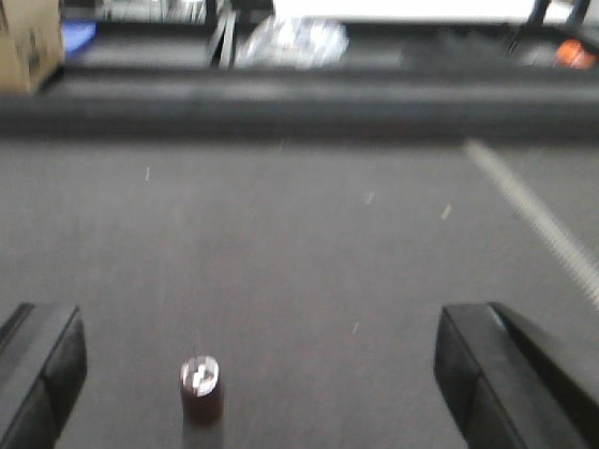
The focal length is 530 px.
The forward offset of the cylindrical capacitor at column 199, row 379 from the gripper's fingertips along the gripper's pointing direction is 23.8 cm.
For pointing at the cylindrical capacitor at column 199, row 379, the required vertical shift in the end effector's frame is down.
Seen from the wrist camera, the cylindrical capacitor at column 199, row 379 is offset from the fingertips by 4.1 cm to the left.
